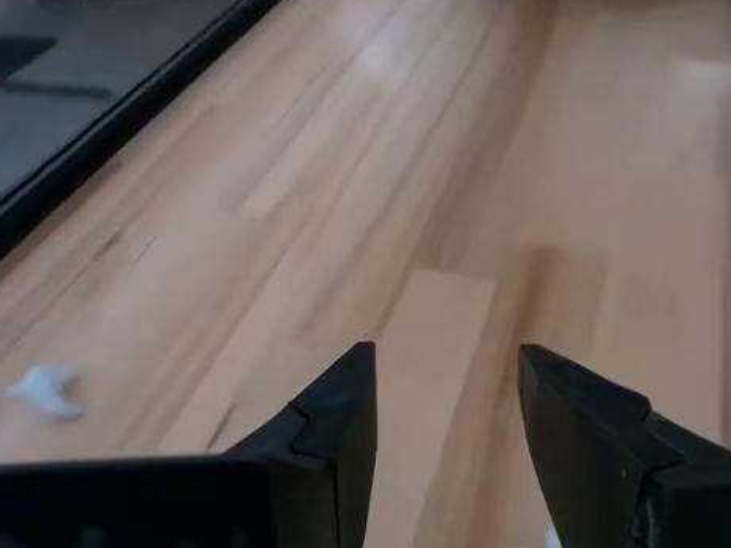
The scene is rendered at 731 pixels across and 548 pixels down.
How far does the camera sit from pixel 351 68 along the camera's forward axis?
39.7 centimetres

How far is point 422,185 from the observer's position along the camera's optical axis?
290mm

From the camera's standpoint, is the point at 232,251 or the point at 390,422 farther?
the point at 232,251

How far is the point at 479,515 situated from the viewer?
171 millimetres

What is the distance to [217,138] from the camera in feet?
1.23

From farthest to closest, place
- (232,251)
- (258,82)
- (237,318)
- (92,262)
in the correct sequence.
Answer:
(258,82), (92,262), (232,251), (237,318)

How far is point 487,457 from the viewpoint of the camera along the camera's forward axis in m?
0.18

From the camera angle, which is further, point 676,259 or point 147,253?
point 147,253

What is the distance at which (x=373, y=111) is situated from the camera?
0.35 m

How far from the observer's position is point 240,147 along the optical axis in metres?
0.36

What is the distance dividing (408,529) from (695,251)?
6.81 inches

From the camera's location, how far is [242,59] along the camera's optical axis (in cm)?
45.2

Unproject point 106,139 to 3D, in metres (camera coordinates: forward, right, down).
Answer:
(0.388, -0.184, -0.096)

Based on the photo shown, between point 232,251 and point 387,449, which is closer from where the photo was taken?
point 387,449

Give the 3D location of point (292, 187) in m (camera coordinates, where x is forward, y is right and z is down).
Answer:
(0.316, -0.043, -0.052)

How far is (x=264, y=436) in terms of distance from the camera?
0.07 m

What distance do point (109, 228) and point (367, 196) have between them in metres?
0.16

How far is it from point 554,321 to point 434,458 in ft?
0.26

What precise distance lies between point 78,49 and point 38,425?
289.7cm

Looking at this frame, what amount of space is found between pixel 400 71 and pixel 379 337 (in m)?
0.23

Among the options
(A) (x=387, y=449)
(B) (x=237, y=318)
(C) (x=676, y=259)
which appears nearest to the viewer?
(A) (x=387, y=449)

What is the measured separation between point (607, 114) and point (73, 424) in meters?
0.32

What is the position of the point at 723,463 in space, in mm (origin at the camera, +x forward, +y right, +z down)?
(57, 44, 23)
